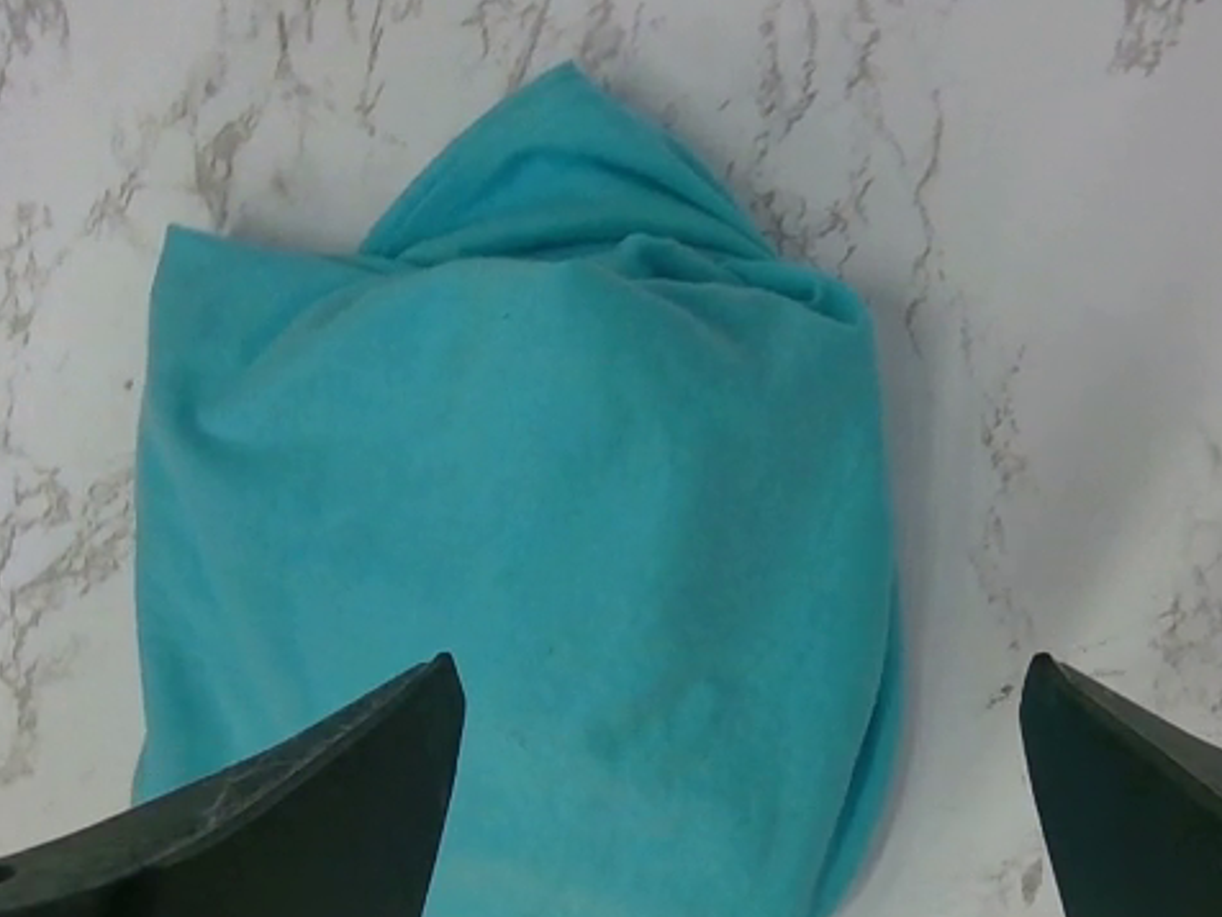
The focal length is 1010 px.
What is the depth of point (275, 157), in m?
0.293
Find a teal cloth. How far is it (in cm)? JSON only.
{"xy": [553, 435], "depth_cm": 22.4}
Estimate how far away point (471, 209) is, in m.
0.266
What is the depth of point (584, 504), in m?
0.228
